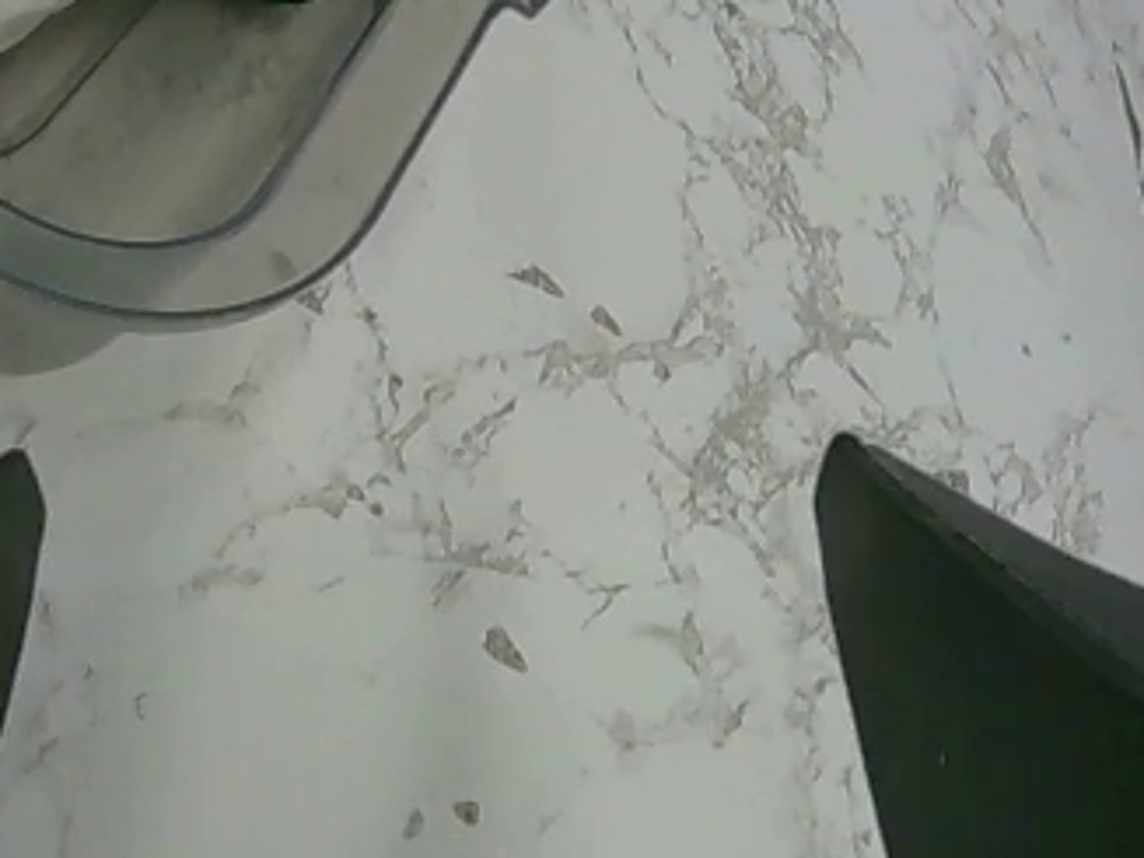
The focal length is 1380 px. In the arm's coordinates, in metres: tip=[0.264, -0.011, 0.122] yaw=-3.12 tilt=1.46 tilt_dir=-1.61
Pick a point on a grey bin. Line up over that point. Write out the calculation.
Grey bin: pixel (180, 152)
Going straight down, the gripper lands at: (118, 737)
Gap right in the picture ≈ -0.003 m
Gap up in the picture ≈ 0.124 m
Picture right, in the arm's axes = (cos(yaw), sin(yaw)) = (cos(-3.12), sin(-3.12)) = (-1.000, -0.022)
Picture up, in the arm's axes = (-sin(yaw), cos(yaw)) = (0.022, -1.000)
Move = gap right * picture right + gap up * picture up = -0.003 * (-1.000, -0.022) + 0.124 * (0.022, -1.000) = (0.006, -0.124) m
Goal = tip + move = (0.264, -0.011) + (0.006, -0.124) = (0.270, -0.135) m
Length of the move = sqrt(0.006^2 + (-0.124)^2) = 0.124 m
Lined up already (within 0.02 m)? 0.124 >= 0.02, so no
